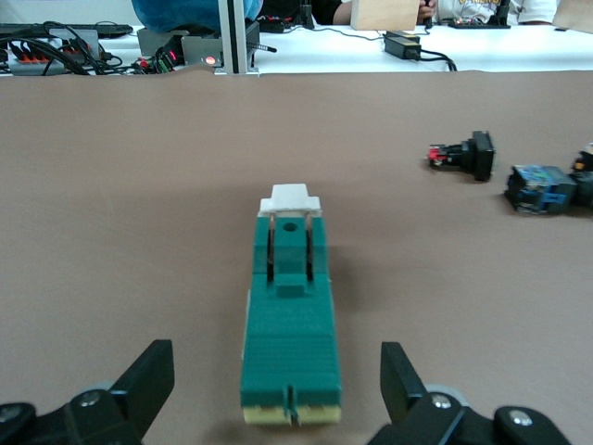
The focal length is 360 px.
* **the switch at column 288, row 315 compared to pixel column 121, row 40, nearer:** switch at column 288, row 315
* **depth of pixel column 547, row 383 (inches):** 7.2
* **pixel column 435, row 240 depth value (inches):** 10.9
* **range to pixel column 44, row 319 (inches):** 8.3
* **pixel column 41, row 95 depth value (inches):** 21.8
